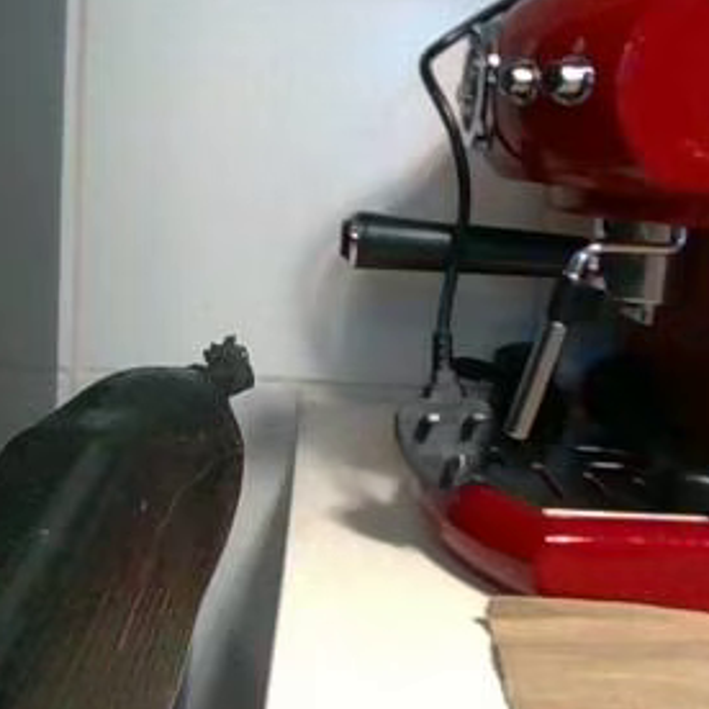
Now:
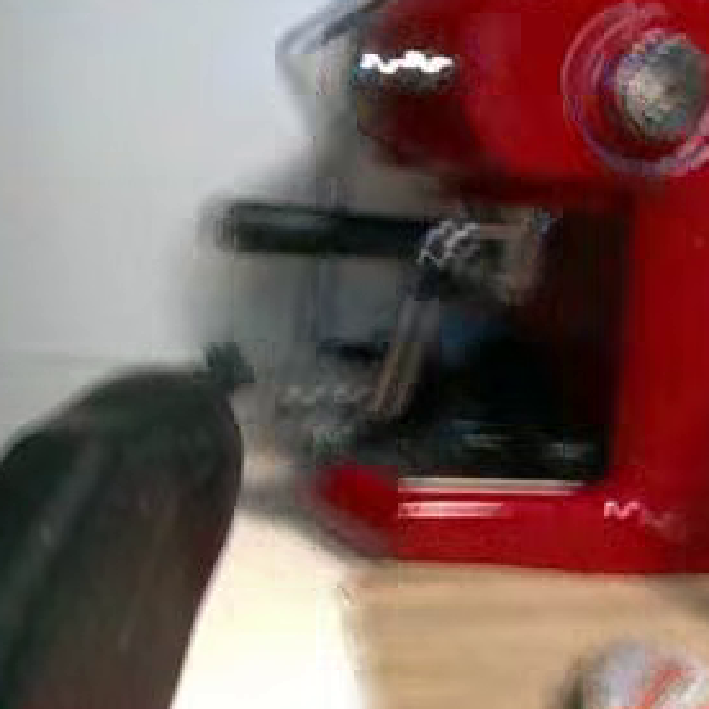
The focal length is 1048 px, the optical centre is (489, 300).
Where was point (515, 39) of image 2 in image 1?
[662, 47]
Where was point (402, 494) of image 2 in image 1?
[537, 524]
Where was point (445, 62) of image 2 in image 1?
[587, 70]
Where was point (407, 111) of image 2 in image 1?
[545, 122]
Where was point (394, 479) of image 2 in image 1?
[528, 508]
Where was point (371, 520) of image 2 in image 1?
[504, 549]
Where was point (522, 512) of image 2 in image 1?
[662, 547]
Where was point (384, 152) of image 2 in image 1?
[518, 165]
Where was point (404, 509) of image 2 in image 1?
[540, 540]
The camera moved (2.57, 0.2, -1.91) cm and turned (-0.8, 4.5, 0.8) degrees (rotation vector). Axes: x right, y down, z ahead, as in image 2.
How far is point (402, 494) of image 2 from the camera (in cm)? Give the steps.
In image 1: (537, 524)
Lens distortion: small
With the camera's turn undone = (537, 524) rotated by (0.8, -4.5, -0.8) degrees = (458, 508)
Parallax in x = 458 - 402 = 56 px
Pixels from centre = 458 - 489 = -31 px
Depth = (focal length × move right - pixels from centre × move ahead) / parallax = (1048 × 2.57 - (-31) × (-1.91)) / 56 = (2693.36 - 59.21) / 56 = 2634.15 / 56 = 47.0 cm
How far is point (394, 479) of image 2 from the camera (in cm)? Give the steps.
In image 1: (528, 508)
Lens distortion: small
With the camera's turn undone = (528, 508) rotated by (0.8, -4.5, -0.8) degrees = (448, 493)
Parallax in x = 448 - 394 = 54 px
Pixels from centre = 448 - 489 = -41 px
Depth = (focal length × move right - pixels from centre × move ahead) / parallax = (1048 × 2.57 - (-41) × (-1.91)) / 54 = (2693.36 - 78.31) / 54 = 2615.05 / 54 = 48.4 cm
